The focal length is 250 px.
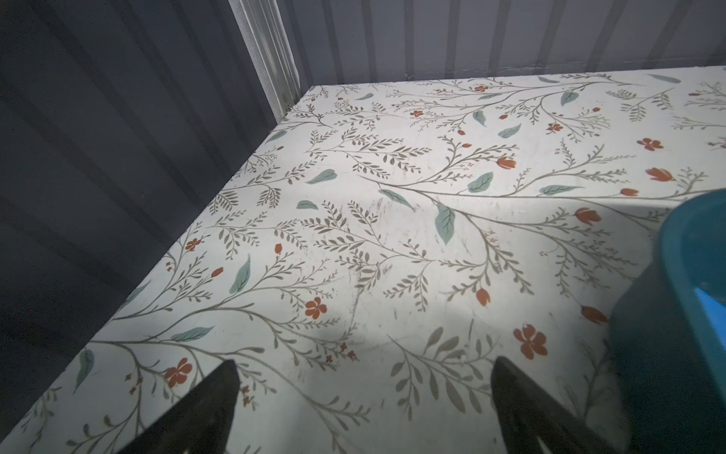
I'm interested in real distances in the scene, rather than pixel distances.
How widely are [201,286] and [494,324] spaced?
208 mm

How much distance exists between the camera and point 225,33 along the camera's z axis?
0.339 m

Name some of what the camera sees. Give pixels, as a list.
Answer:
- box [675,252]

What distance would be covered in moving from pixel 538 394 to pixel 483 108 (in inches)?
11.59

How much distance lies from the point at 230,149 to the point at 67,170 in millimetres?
175

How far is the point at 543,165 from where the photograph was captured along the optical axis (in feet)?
0.728

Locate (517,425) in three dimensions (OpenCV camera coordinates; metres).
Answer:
(0.050, 0.060, 0.082)

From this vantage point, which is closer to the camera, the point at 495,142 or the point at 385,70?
the point at 495,142

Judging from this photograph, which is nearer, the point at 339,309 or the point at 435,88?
the point at 339,309

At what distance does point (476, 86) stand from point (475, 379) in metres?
0.327

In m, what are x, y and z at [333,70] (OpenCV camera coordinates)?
(-0.047, -0.237, 0.412)

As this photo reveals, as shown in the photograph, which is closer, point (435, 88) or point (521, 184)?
point (521, 184)

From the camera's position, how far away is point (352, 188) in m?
0.243

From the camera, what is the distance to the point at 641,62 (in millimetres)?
299

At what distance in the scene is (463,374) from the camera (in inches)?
5.28

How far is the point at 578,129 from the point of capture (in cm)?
24.4

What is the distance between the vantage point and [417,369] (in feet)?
0.455

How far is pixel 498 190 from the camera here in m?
0.212
